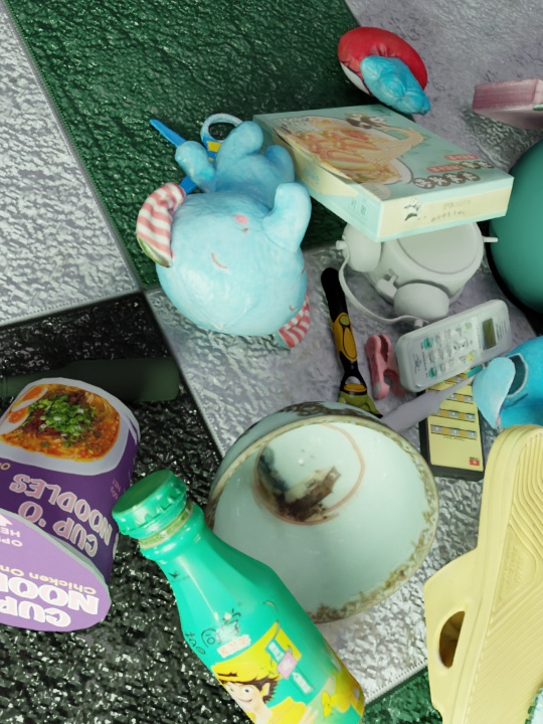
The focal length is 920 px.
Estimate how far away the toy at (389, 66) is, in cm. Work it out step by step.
Edge pixels: (337, 47), (430, 105)
True span across the view ~ 10.7 cm
Span in pixels = sqrt((430 - 337)**2 + (105 - 47)**2) = 110 px
Depth = focal length * true span / span in pixels = 920 * 10.7 / 110 = 89.5 cm
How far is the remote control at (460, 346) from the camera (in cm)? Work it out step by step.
Edge pixels: (398, 369), (510, 323)
True span across the view ~ 10.5 cm
Span in pixels = sqrt((510 - 398)**2 + (369 - 323)**2) = 121 px
Depth = focal length * true span / span in pixels = 920 * 10.5 / 121 = 79.8 cm
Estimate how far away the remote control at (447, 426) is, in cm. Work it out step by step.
Edge pixels: (464, 384), (474, 481)
True span across the view ~ 8.5 cm
Span in pixels = sqrt((474 - 464)**2 + (481 - 384)**2) = 98 px
Depth = focal length * true span / span in pixels = 920 * 8.5 / 98 = 79.8 cm
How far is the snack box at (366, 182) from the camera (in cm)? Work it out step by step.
Edge pixels: (270, 113), (471, 223)
True span across the view ~ 19.9 cm
Span in pixels = sqrt((471 - 270)**2 + (223 - 113)**2) = 229 px
Depth = focal length * true span / span in pixels = 920 * 19.9 / 229 = 79.9 cm
